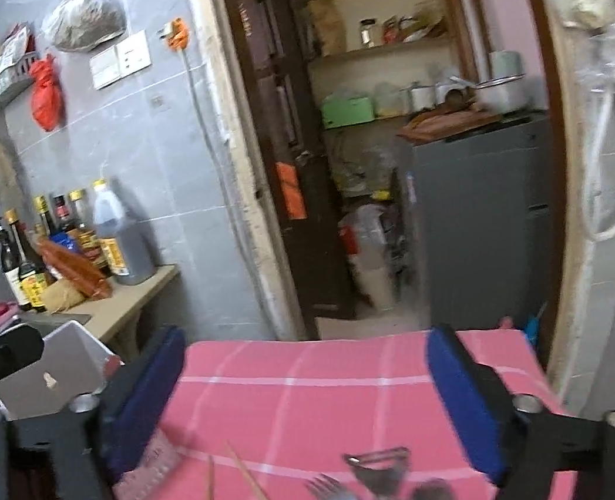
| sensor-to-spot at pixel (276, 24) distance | 126.6 centimeters. |
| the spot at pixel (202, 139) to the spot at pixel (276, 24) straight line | 90.1 centimeters. |
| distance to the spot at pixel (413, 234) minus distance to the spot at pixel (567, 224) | 63.4 centimeters. |
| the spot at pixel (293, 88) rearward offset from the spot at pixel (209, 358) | 91.0 centimeters. |
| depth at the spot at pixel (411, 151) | 100.3 centimeters. |
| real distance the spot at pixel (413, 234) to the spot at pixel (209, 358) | 98.9 centimeters. |
